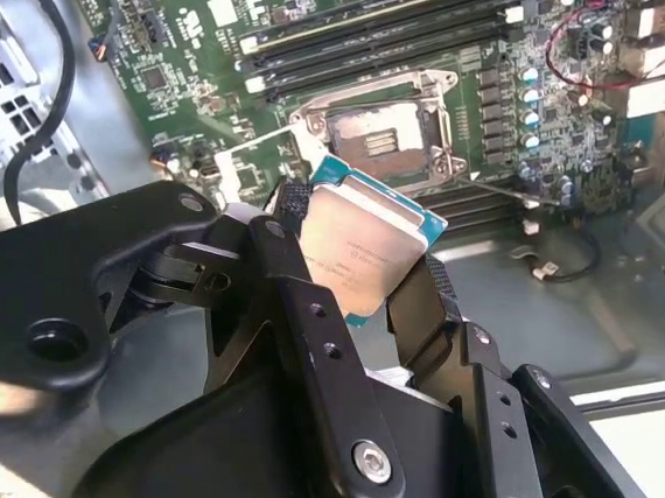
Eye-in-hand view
If I'm looking through this camera, how far away is point (36, 137) in metres? Number only. 0.261
distance from camera to point (565, 447) in metres? Number only. 0.096
Compare the depth of point (341, 289) and point (58, 342). Which is farther? point (341, 289)
Which is the far one, point (446, 293) or point (544, 19)? point (544, 19)
What depth would a depth sensor at the camera report for point (58, 203) in metres? Number only. 0.230
